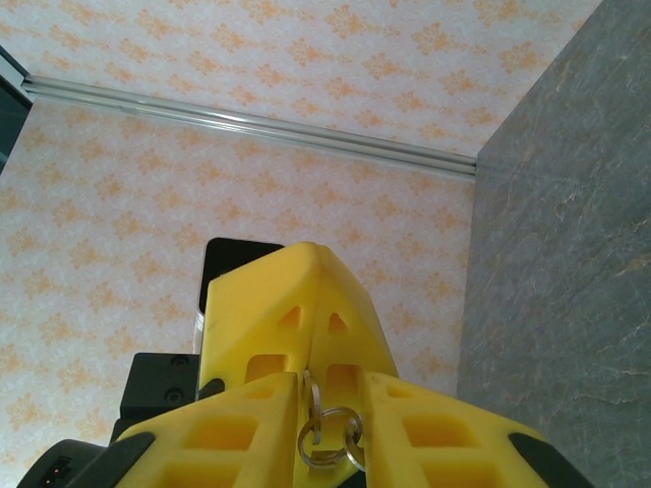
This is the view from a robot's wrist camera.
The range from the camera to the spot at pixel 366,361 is 0.099 meters.
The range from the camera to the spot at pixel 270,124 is 0.818 meters.
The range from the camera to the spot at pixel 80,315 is 0.720 meters.
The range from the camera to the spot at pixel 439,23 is 0.525 meters.
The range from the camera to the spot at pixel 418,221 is 0.798 meters.
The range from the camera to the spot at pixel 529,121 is 0.559 meters.
